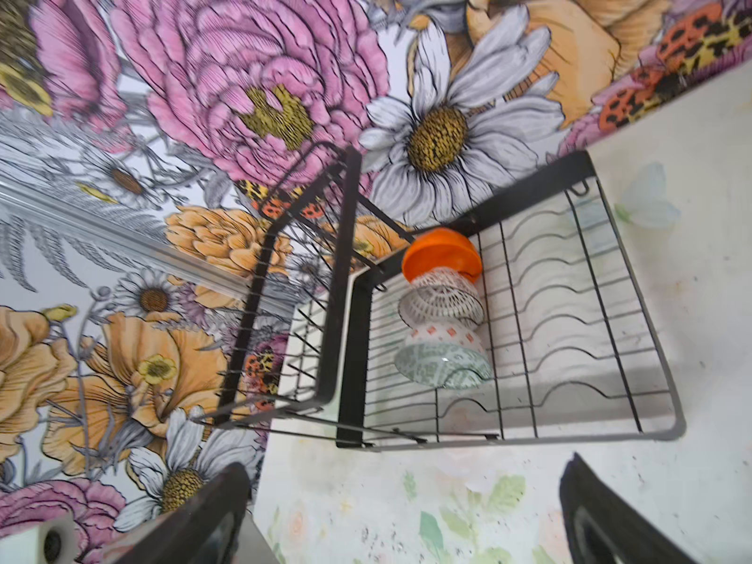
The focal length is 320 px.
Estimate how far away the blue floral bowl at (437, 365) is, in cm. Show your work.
Real span ≈ 12.2 cm
Edges: (394, 362), (492, 368)
Apparent span = √((492 − 394)² + (368 − 362)²) = 98 px
Depth = focal length × real span / apparent span = 320 × 12.2 / 98 = 39.8 cm
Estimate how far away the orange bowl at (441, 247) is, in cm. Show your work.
Real span ≈ 9.9 cm
Edges: (404, 254), (478, 255)
Apparent span = √((478 − 404)² + (255 − 254)²) = 74 px
Depth = focal length × real span / apparent span = 320 × 9.9 / 74 = 42.8 cm
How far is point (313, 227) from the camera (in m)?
0.471
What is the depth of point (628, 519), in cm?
6.8
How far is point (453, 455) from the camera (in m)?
0.408
